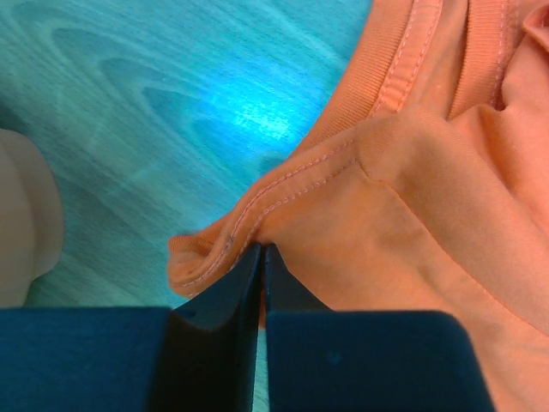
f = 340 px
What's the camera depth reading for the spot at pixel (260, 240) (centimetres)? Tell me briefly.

Around 14.7 centimeters.

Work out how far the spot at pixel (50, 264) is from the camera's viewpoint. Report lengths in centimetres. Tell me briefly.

Its depth is about 16.2 centimeters.

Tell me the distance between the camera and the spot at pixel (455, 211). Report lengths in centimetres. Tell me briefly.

Roughly 12.8 centimeters.

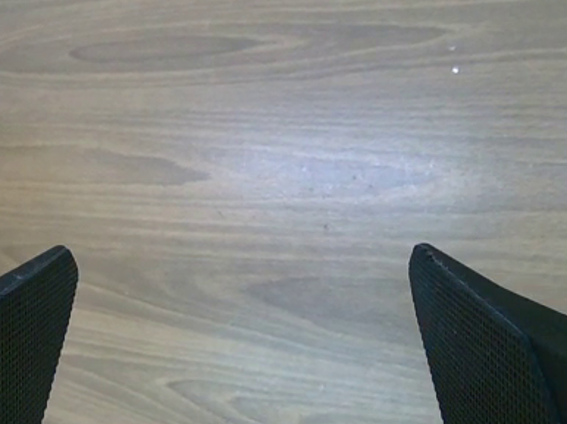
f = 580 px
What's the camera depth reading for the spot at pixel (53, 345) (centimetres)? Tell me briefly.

Around 13.3 centimeters.

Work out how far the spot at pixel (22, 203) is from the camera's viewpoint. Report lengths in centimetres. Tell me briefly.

Its depth is about 42.3 centimeters.

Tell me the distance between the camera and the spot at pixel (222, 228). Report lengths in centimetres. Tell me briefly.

Roughly 34.2 centimeters.

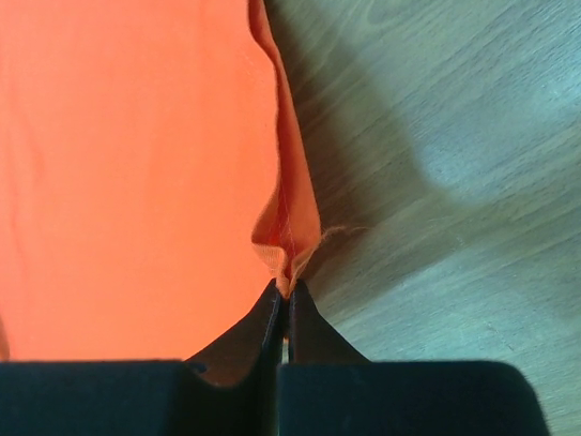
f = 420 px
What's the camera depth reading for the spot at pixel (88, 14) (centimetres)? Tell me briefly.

Around 28.9 centimeters.

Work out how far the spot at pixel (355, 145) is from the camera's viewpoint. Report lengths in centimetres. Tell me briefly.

Its depth is about 20.9 centimeters.

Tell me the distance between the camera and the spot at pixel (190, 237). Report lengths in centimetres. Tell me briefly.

Roughly 26.6 centimeters.

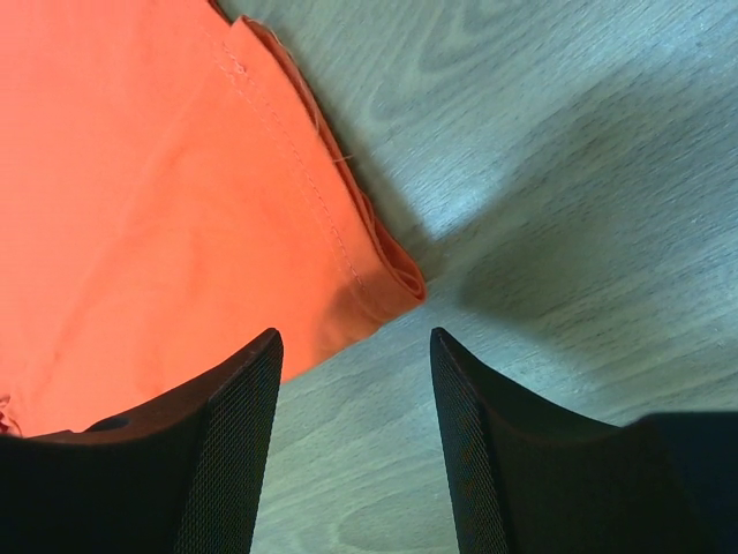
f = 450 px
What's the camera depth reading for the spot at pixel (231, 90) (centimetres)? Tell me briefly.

Around 17.7 centimeters.

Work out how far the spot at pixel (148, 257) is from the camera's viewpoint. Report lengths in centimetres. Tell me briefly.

Its depth is about 23.7 centimeters.

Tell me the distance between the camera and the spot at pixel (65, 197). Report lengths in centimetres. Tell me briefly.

Roughly 25.9 centimeters.

